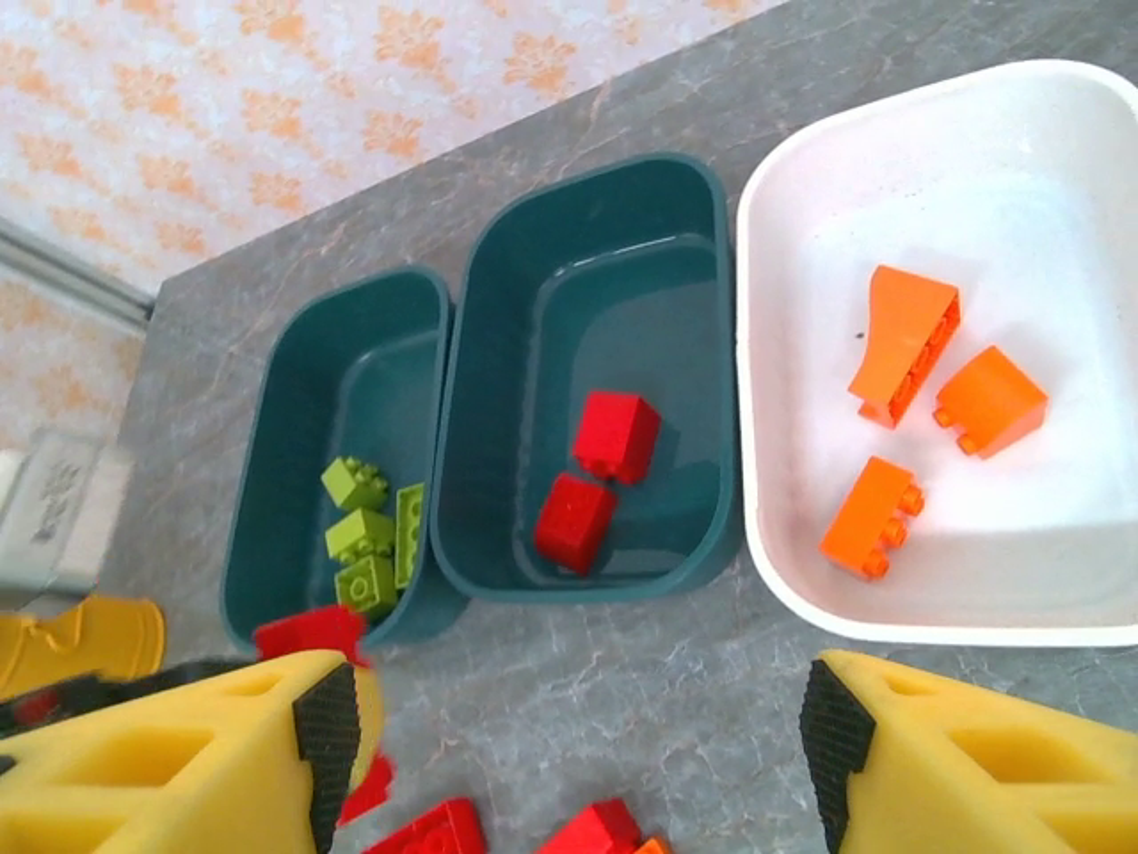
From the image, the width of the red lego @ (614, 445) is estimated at 1.6 inches.
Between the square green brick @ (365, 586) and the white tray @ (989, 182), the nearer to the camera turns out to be the white tray.
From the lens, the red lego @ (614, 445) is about 14.4 inches away.
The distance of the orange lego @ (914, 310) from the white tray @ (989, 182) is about 3.5 inches.
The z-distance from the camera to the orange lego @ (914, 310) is 12.3 inches.
